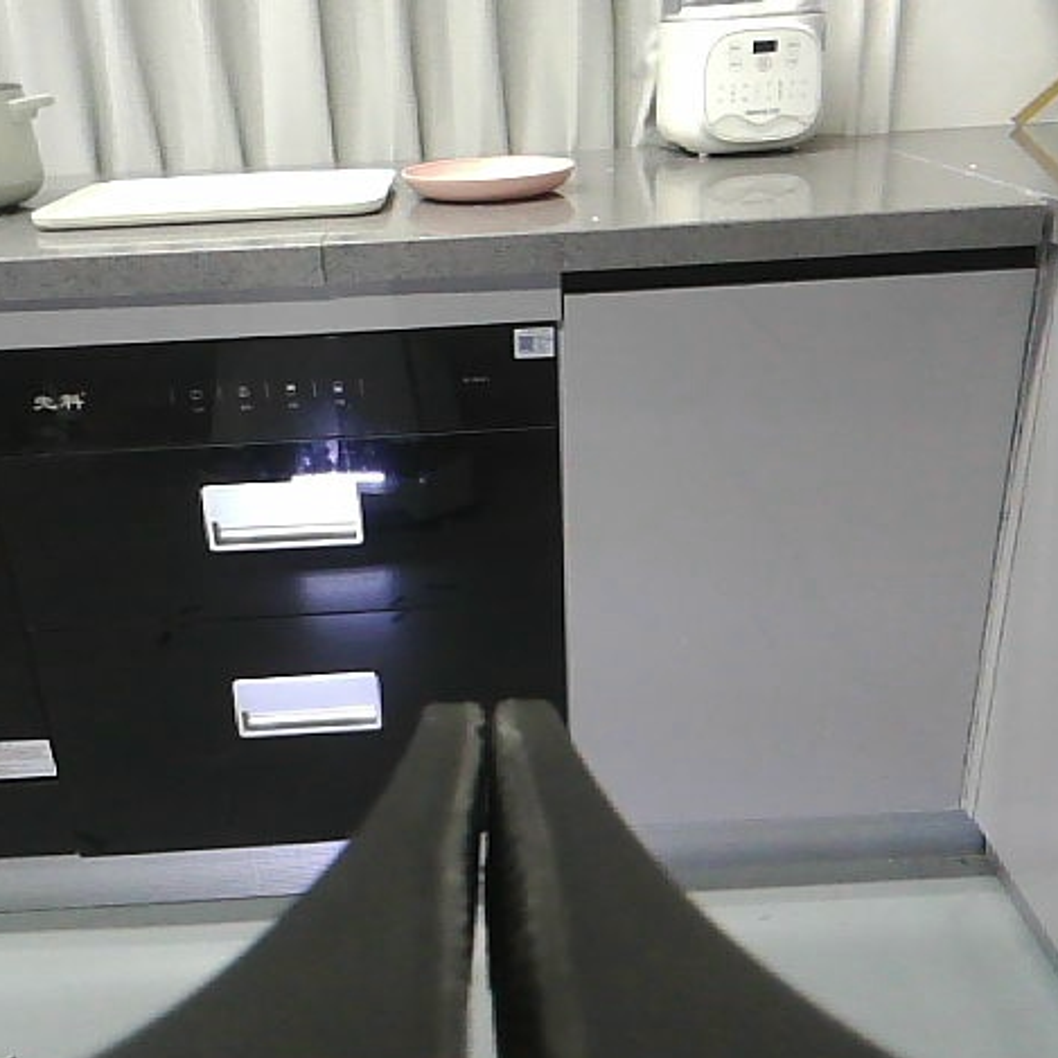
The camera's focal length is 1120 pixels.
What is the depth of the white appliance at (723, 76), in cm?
143.9
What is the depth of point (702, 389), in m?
1.134
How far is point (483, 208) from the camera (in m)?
1.242
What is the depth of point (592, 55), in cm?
158.6
